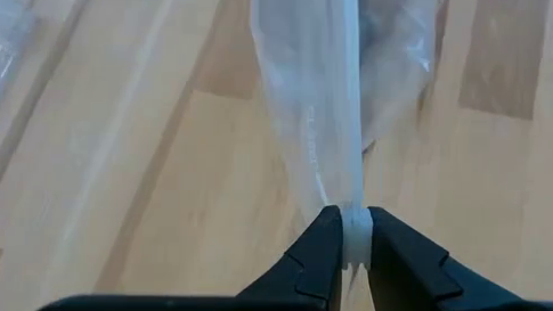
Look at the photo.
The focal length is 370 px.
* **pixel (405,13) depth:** 0.249 m.
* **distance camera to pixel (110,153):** 0.265 m.
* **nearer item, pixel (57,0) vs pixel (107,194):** Pixel (107,194).
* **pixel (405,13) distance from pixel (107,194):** 0.237 m.
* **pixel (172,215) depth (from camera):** 0.241 m.
